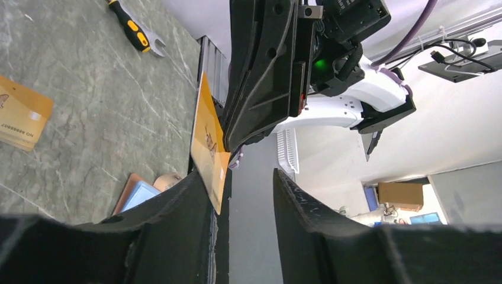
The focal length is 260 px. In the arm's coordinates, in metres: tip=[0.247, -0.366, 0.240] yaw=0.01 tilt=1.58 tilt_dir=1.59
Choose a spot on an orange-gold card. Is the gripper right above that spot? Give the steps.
Orange-gold card: at (25, 106)
Going straight down, the gripper lands at: (45, 239)
Gap right in the picture ≈ -0.080 m
Gap up in the picture ≈ 0.107 m
Picture right, in the arm's axes = (cos(yaw), sin(yaw)) = (cos(0.01), sin(0.01)) = (1.000, 0.010)
Picture up, in the arm's axes = (-sin(yaw), cos(yaw)) = (-0.010, 1.000)
Move = gap right × picture right + gap up × picture up = -0.080 × (1.000, 0.010) + 0.107 × (-0.010, 1.000) = (-0.081, 0.106) m
Target = tip + move = (0.247, -0.366) + (-0.081, 0.106) = (0.166, -0.260) m
Length of the move = √((-0.081)² + 0.106²) = 0.133 m
Lined up (within 0.02 m)? 0.133 ≥ 0.02, so no
